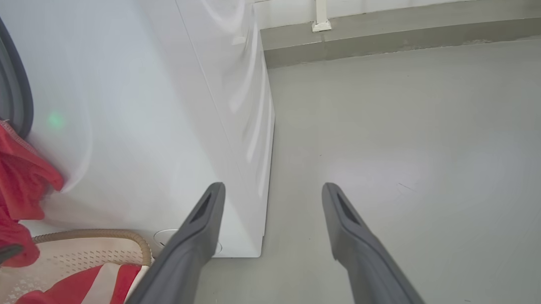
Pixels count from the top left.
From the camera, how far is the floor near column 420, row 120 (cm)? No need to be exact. Looks like 67 cm.
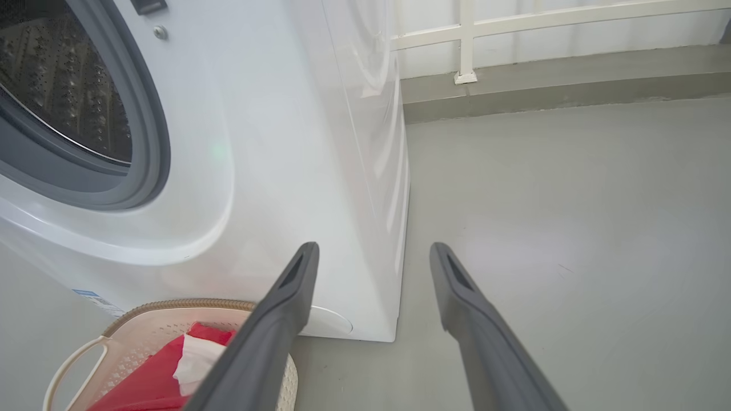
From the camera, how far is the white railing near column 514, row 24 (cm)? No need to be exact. Looks like 87 cm.
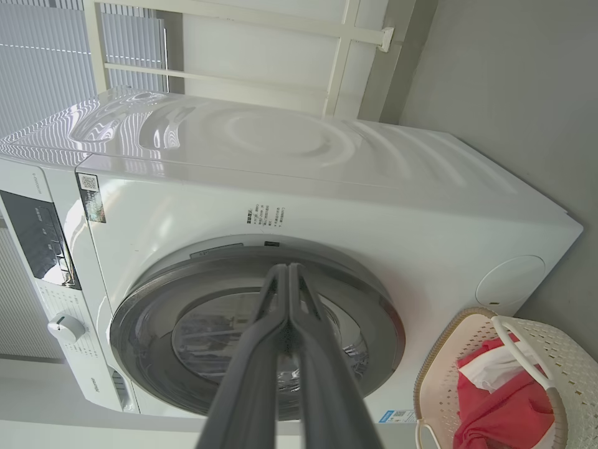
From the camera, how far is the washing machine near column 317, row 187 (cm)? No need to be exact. Looks like 41 cm.
